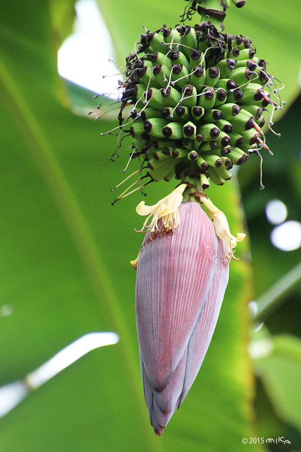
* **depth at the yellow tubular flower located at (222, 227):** 28.7 inches.
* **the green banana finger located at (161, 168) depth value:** 30.2 inches.
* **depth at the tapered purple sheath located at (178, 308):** 26.1 inches.
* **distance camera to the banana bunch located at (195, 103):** 28.4 inches.
